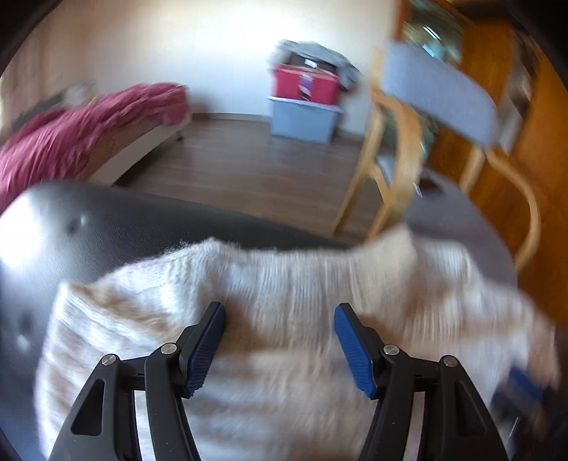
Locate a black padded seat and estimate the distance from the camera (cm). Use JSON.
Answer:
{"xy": [106, 220], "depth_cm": 17.7}

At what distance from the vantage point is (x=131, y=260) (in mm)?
152

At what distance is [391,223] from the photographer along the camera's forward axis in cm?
33.2

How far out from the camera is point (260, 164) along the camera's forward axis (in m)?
1.356

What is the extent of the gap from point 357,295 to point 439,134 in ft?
8.469

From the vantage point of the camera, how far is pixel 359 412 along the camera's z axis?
0.277ft

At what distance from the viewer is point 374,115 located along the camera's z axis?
0.530 metres

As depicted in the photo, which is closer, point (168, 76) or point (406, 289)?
point (406, 289)

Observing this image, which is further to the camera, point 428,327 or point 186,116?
point 186,116

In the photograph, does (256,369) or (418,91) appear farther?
(418,91)

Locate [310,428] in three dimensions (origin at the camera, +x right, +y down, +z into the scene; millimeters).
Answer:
(15, 89, 81)

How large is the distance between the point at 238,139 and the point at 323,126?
703 mm

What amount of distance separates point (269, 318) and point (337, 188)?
50.45 inches

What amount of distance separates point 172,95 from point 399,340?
1649mm

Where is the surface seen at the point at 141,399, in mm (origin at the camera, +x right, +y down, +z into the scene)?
(-72, 78, 76)

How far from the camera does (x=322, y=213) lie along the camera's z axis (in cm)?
110.8

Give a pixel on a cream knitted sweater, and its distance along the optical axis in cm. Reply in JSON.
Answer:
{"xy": [284, 283], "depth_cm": 13.2}

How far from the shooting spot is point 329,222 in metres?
1.070

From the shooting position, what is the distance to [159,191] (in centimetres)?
108.4
